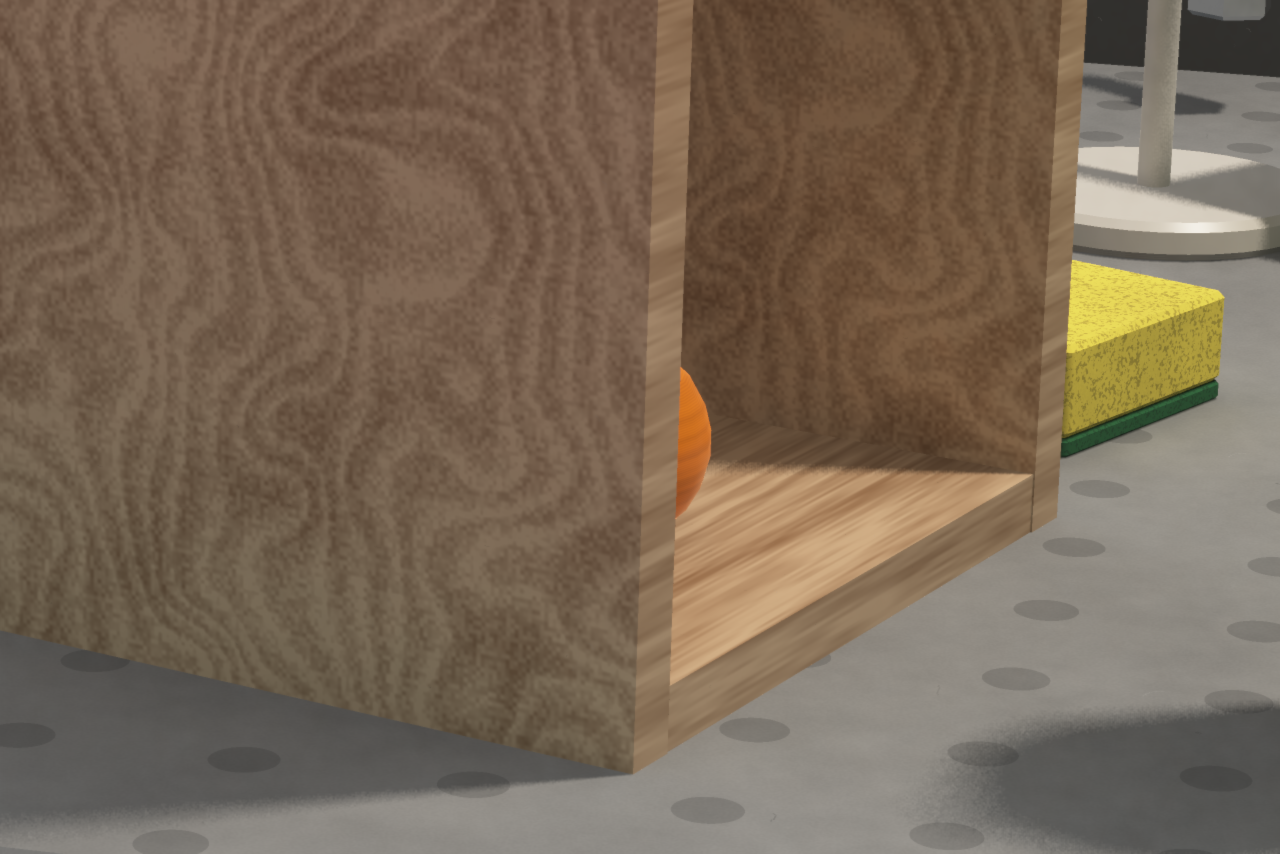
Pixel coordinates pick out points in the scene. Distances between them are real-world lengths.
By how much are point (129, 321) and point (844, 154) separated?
0.254m

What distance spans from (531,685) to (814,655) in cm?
10.6

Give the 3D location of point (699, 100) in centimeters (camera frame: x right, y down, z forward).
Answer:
(1.8, -9.7, 140.5)

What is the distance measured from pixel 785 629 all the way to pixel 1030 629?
86mm

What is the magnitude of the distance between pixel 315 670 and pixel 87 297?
114 mm

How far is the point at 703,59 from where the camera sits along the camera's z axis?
140.1cm

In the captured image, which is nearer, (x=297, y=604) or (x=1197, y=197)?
(x=297, y=604)

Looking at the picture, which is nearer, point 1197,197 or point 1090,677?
point 1090,677

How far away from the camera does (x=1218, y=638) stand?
1.298 m

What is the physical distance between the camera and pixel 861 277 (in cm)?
139.2

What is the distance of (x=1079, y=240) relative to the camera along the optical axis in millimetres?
1701

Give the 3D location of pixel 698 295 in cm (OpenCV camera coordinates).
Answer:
(1.8, -4.0, 142.1)

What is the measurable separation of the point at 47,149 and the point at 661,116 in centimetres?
18.2

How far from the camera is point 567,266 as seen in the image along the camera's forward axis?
115.7 cm

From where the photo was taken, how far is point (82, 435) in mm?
1244

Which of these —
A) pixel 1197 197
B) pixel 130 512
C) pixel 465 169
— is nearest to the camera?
pixel 465 169

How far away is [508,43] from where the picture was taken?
1.151 m

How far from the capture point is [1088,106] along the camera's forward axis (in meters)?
1.937

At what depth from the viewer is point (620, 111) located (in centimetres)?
114.0

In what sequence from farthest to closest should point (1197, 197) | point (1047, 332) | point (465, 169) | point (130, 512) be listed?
point (1197, 197) → point (1047, 332) → point (130, 512) → point (465, 169)

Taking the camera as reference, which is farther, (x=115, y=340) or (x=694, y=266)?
(x=694, y=266)

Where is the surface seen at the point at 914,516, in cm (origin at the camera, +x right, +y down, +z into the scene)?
(7.8, 2.5, 133.7)

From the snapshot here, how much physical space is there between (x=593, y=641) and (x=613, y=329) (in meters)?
0.081
